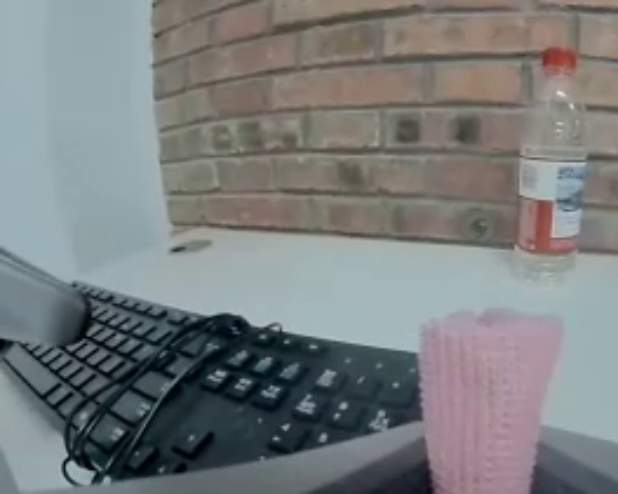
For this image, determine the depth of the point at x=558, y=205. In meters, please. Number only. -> 0.252
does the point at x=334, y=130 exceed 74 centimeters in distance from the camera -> nope
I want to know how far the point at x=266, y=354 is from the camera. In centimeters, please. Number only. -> 22.3
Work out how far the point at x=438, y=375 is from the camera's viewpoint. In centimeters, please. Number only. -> 7.0
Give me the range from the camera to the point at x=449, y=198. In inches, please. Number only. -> 16.8
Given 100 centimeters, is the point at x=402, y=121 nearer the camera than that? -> yep
